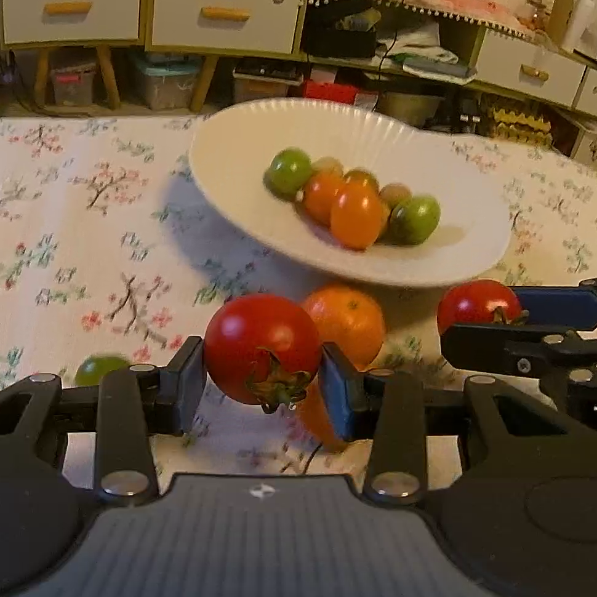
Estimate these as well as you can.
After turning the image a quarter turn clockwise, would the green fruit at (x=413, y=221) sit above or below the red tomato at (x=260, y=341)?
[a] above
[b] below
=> b
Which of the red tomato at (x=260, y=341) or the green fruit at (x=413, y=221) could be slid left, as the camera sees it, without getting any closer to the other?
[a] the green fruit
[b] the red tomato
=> b
